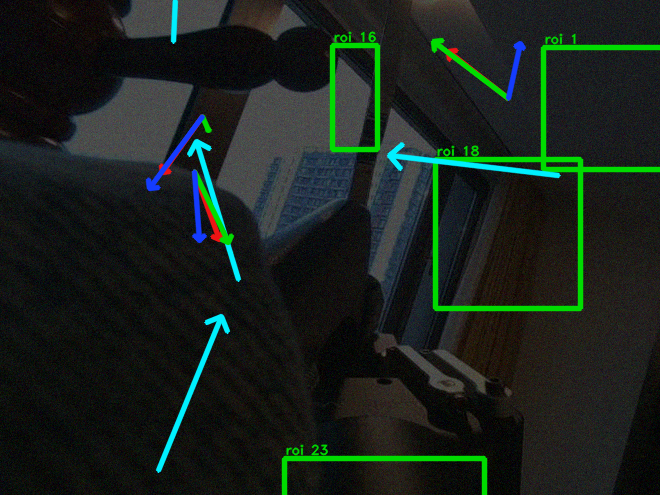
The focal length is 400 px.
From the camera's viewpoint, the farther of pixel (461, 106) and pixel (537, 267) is pixel (537, 267).
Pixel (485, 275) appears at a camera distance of 2.18 m.
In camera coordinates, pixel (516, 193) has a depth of 2.25 m.
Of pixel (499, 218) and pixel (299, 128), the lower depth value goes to pixel (299, 128).
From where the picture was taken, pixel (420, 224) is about 2.18 m away.
